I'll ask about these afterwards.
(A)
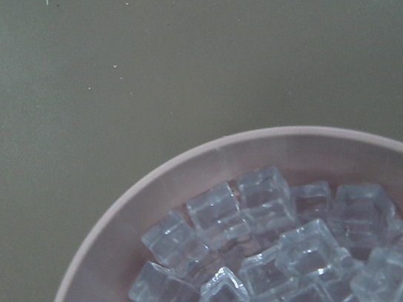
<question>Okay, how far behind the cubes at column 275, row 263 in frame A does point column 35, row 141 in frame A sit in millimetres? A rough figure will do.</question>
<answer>92 mm.</answer>
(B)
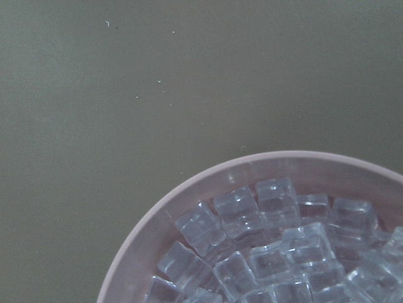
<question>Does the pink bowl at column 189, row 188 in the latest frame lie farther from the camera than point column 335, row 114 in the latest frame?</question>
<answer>No.</answer>
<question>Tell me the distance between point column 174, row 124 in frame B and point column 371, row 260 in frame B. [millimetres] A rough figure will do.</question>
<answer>173 mm.</answer>
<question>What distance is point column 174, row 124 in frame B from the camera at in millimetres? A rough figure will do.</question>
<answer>256 mm.</answer>
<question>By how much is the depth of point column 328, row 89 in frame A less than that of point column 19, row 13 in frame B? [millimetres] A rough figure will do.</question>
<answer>83 mm.</answer>
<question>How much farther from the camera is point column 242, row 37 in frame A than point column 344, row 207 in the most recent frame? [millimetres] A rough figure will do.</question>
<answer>70 mm.</answer>
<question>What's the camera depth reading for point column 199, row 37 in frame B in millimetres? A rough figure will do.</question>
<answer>265 mm.</answer>
